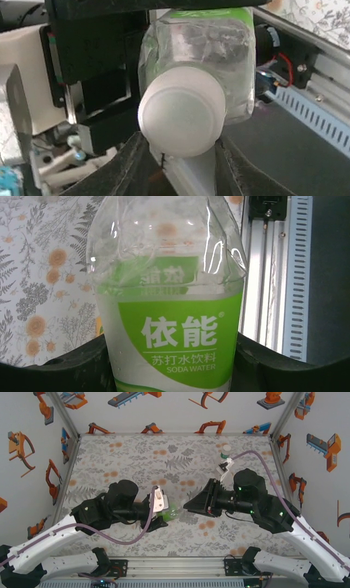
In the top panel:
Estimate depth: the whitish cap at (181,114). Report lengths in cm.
13.2 cm.
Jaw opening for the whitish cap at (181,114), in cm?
Something like 3.1 cm.
